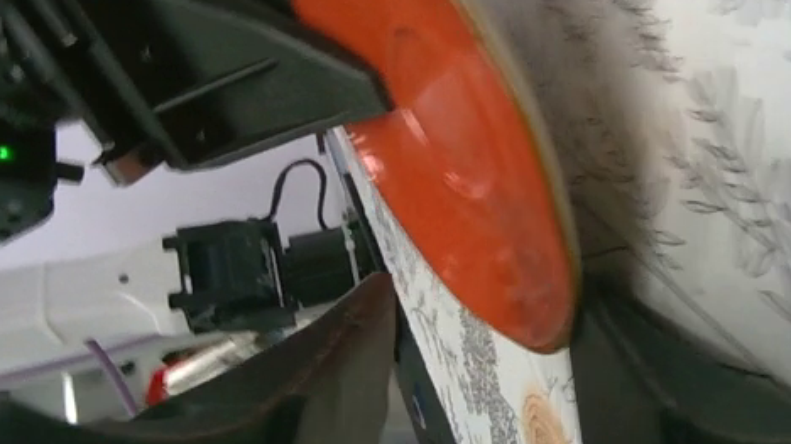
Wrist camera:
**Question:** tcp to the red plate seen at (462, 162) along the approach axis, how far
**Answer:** 3.0 centimetres

